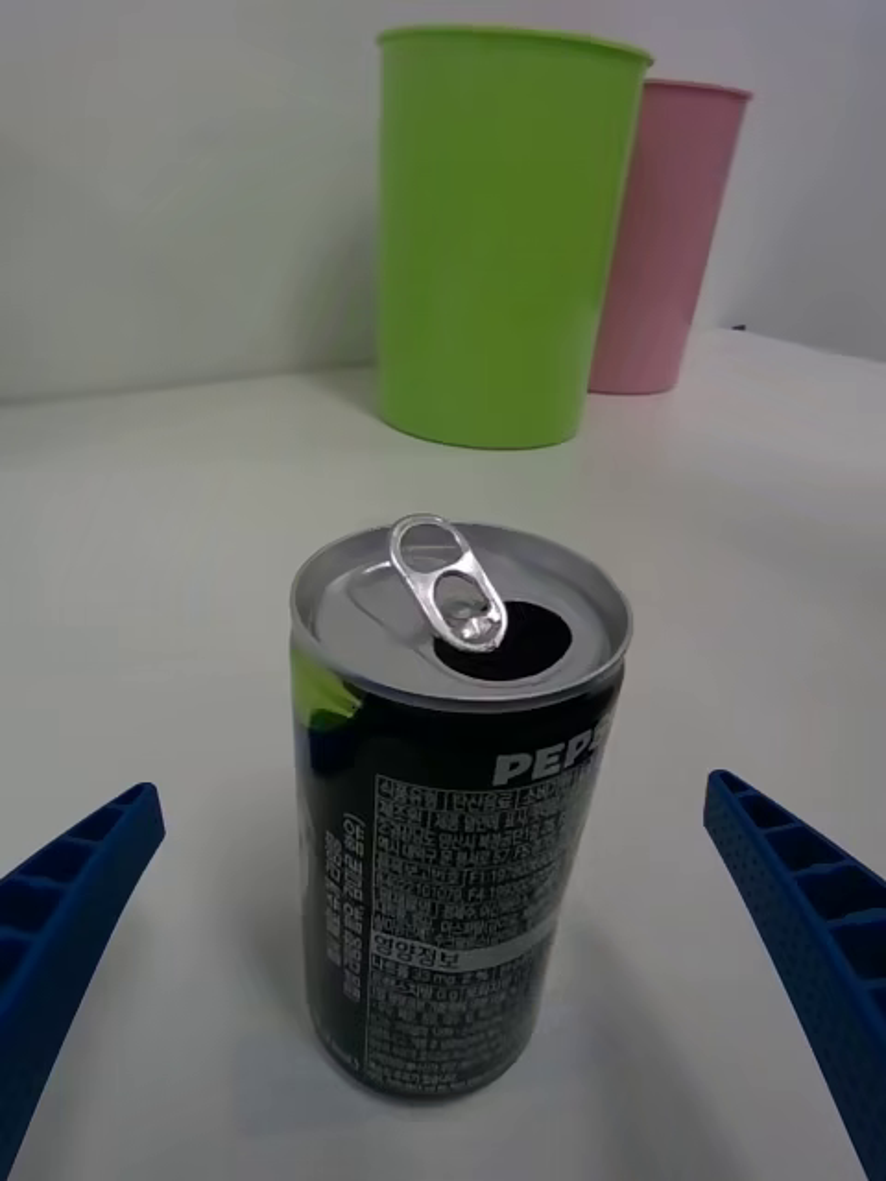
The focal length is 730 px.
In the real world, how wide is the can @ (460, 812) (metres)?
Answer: 0.047
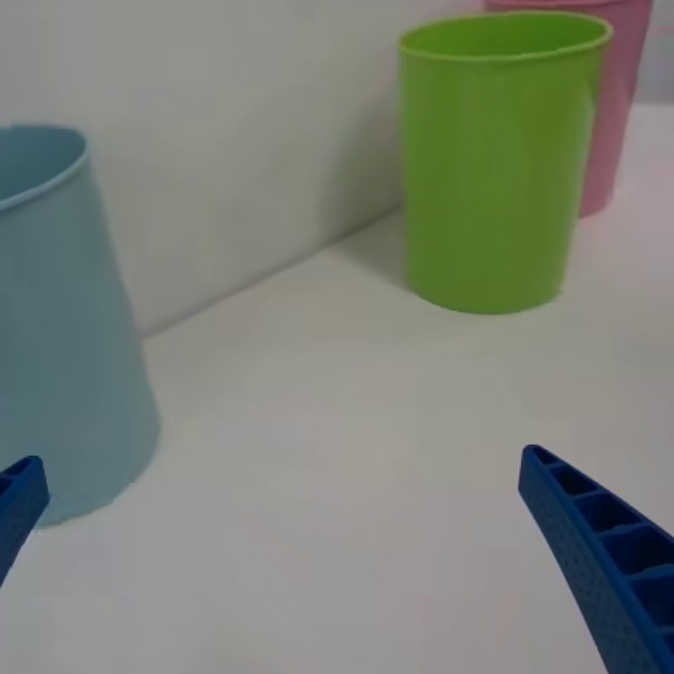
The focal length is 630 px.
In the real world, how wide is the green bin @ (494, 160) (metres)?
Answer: 0.148
